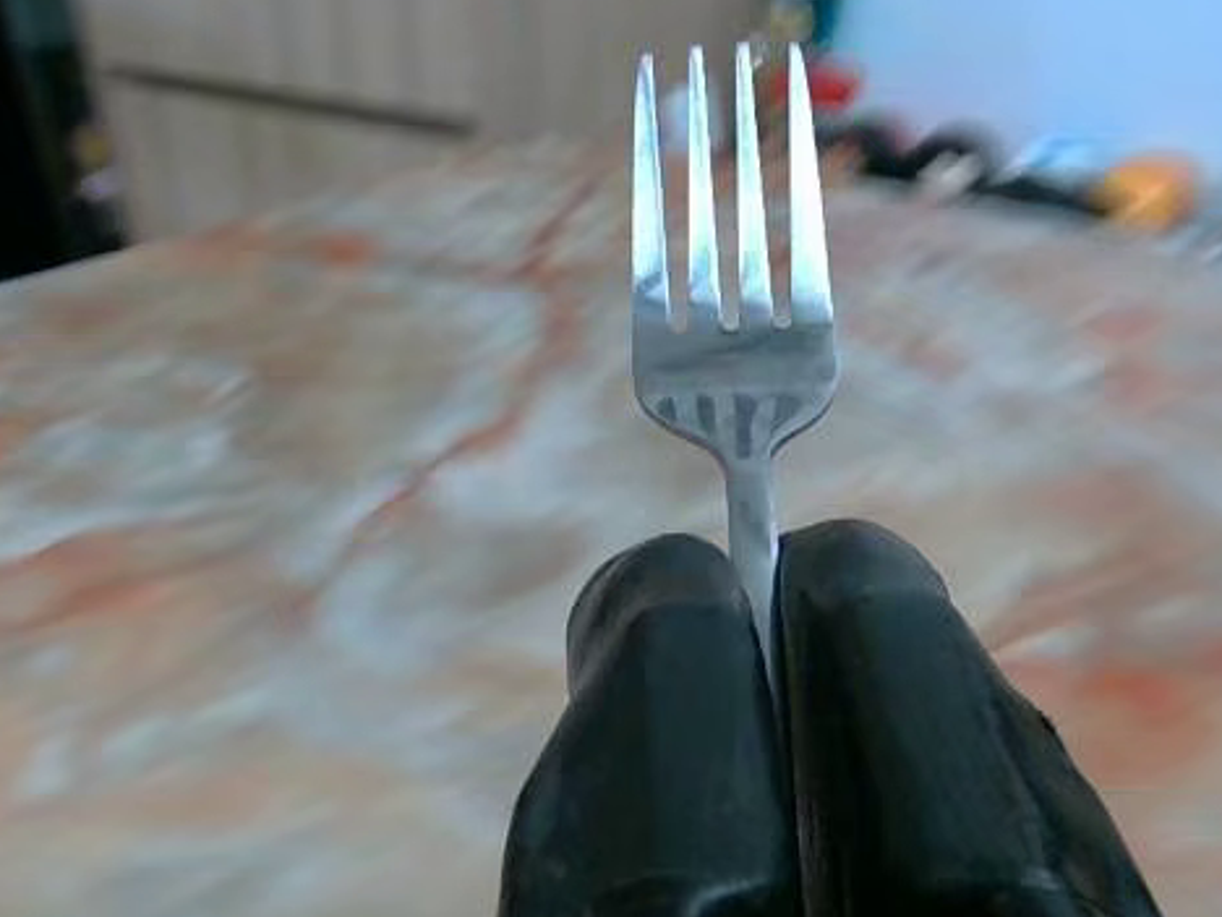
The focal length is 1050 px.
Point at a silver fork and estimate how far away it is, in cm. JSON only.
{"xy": [740, 382], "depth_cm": 11.6}
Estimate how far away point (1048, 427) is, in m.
0.443
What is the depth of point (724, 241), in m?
0.125
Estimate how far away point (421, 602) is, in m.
0.319
